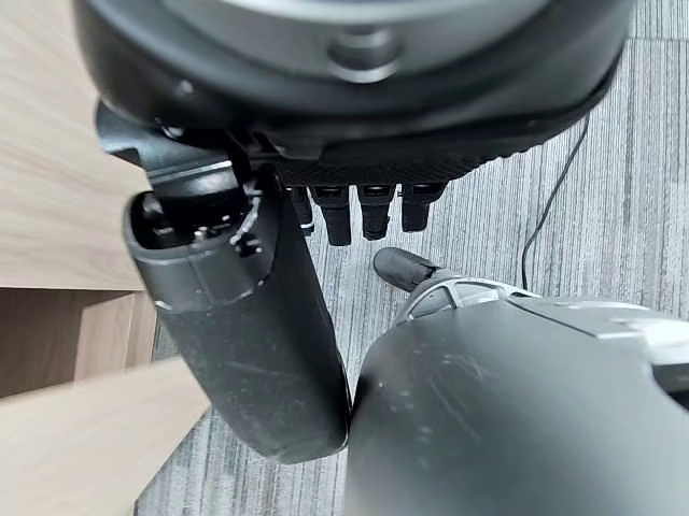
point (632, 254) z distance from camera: 49.7 cm
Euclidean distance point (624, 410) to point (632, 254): 60.1 cm
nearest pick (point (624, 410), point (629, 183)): point (624, 410)
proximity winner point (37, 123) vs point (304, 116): point (304, 116)
